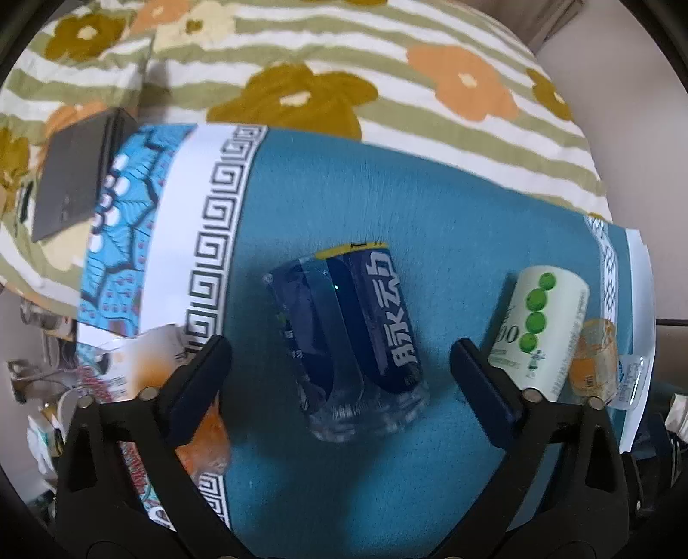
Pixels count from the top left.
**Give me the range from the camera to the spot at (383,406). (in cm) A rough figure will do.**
9 centimetres

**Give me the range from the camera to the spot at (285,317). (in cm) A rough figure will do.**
10 centimetres

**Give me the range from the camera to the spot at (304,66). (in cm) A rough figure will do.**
40 centimetres

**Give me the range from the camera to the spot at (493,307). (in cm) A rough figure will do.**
18 centimetres

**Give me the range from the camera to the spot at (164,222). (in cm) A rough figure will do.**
15 centimetres

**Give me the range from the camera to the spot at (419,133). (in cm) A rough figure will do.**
41 centimetres

